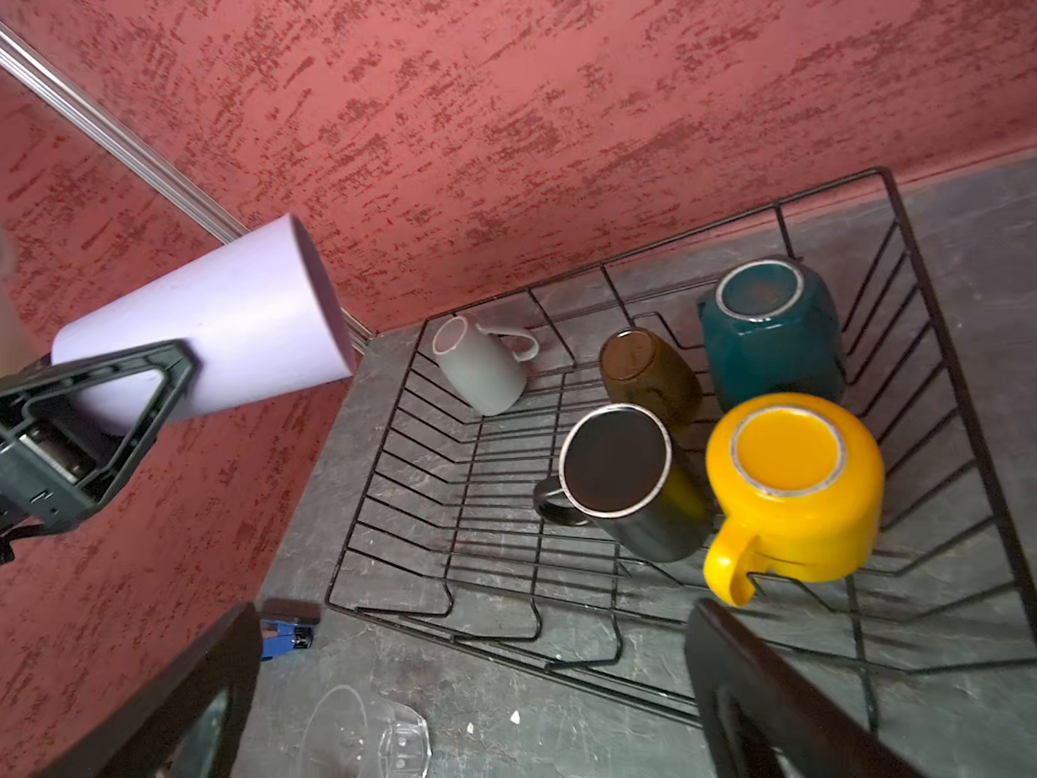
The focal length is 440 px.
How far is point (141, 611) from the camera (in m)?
0.645
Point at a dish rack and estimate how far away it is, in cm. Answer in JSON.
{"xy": [921, 638], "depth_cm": 25.6}
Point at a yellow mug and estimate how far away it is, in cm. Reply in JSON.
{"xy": [796, 468], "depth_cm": 23.0}
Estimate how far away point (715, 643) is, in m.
0.081
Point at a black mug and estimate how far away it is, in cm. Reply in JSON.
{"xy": [623, 484], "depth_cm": 28.7}
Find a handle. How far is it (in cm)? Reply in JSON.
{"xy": [549, 487], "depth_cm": 34.0}
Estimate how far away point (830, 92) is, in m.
0.371
